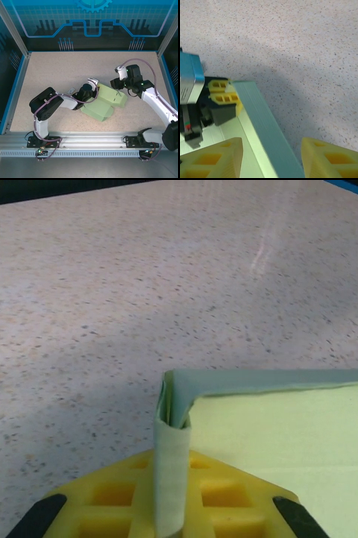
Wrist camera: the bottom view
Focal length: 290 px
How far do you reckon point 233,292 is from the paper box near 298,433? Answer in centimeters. Around 18.6 cm
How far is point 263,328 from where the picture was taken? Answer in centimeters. Around 24.5 cm
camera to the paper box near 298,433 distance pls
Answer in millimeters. Around 112 mm
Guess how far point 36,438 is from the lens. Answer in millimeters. Around 163 mm
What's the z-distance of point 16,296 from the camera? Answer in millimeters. Around 241 mm
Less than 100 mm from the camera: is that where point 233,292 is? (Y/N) N
